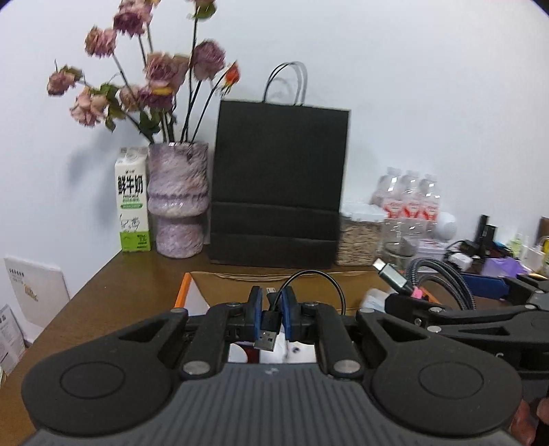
[request] Need the closer of the spot at (188, 287) and the spot at (309, 154) to the camera.
1) the spot at (188, 287)
2) the spot at (309, 154)
[reply] 1
[request] Need the closer of the spot at (222, 180) and the spot at (397, 276) to the camera.
1) the spot at (397, 276)
2) the spot at (222, 180)
[reply] 1
[request] What's the camera depth reading for the spot at (223, 210)?
1) 34 cm
2) 24 cm
3) 49 cm
[reply] 3
[request] Say the depth of the spot at (187, 42).
1) 99 cm
2) 47 cm
[reply] 2
[request] depth from camera for the spot at (279, 164)
1) 33 cm
2) 47 cm
[reply] 2
